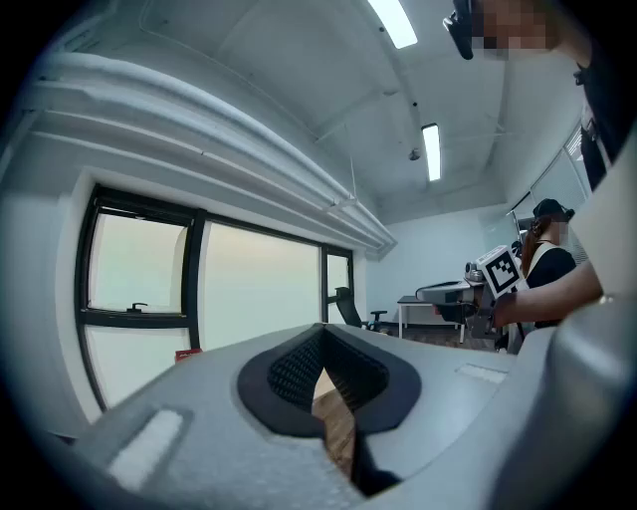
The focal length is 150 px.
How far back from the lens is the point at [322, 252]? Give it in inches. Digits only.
89.9
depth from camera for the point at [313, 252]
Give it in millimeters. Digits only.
2203
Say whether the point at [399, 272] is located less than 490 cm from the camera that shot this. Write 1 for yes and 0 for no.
1
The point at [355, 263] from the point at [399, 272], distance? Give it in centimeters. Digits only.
113.5
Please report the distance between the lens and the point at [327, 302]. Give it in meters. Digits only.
2.200
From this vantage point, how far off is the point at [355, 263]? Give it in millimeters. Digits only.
2894
